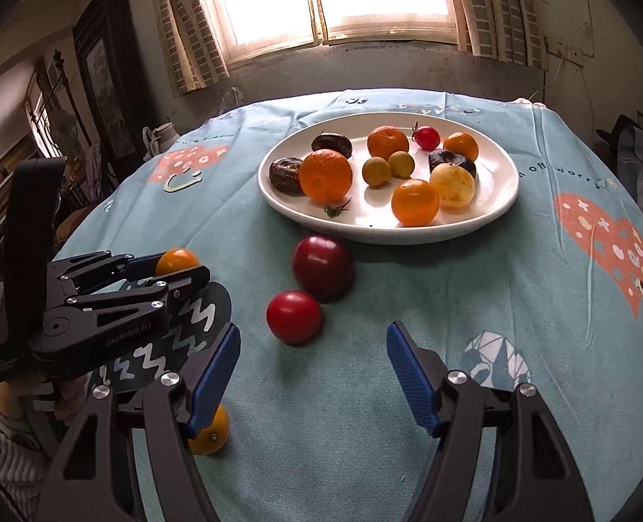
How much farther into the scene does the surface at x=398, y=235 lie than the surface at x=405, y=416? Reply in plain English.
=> About 4.1 cm further away.
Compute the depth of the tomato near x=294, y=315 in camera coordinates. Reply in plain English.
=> Maybe 14.1 cm.
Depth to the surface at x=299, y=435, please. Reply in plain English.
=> Depth: 11.1 cm.
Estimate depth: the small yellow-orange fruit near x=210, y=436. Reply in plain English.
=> Close to 9.4 cm.
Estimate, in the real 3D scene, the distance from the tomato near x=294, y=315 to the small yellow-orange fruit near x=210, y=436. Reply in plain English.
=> It comes to 7.9 cm.
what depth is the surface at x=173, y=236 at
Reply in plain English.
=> Around 25.0 cm.
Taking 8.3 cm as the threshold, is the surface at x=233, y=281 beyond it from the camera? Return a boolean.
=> True
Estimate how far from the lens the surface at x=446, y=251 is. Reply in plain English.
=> I'd say 17.3 cm.
